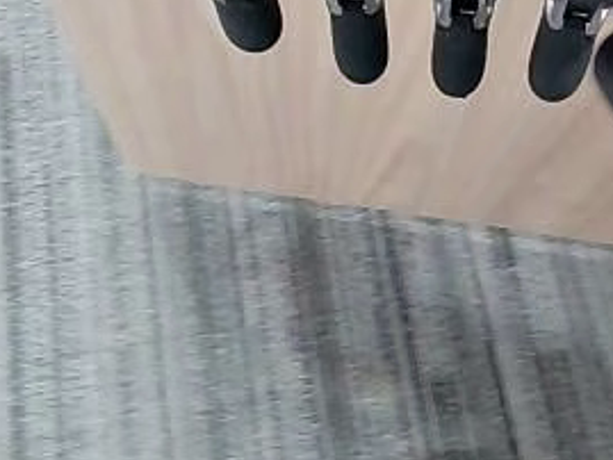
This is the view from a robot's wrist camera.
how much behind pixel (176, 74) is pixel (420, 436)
Approx. 13.1 cm
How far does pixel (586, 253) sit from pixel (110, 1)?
Approx. 42.8 cm
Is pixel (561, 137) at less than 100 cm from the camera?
Yes
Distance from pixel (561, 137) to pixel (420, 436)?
Approx. 25.6 cm
